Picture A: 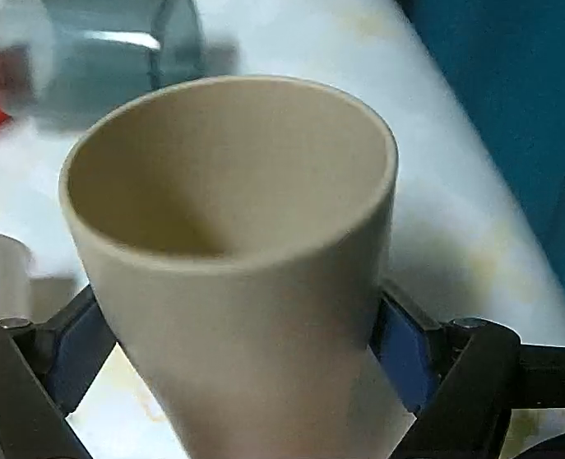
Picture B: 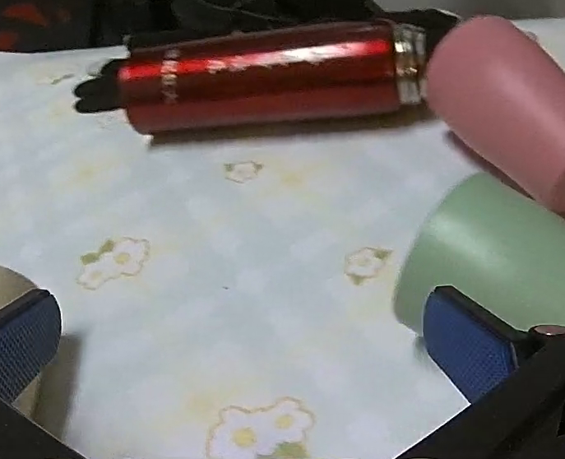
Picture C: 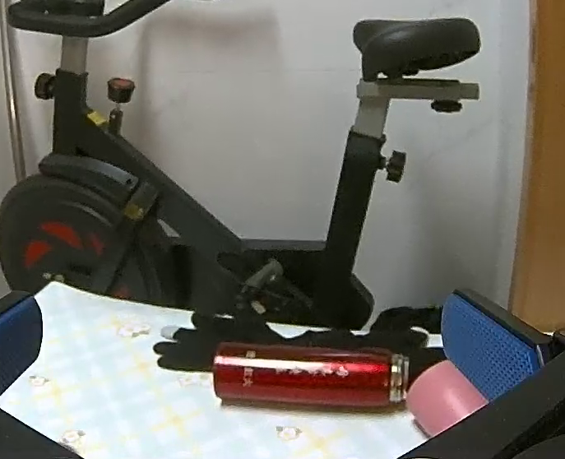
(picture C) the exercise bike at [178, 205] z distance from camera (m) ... 1.173
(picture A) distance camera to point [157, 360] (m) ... 0.109
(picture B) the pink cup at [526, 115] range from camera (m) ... 0.280
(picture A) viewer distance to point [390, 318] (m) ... 0.123
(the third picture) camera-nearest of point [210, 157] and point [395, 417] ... point [395, 417]
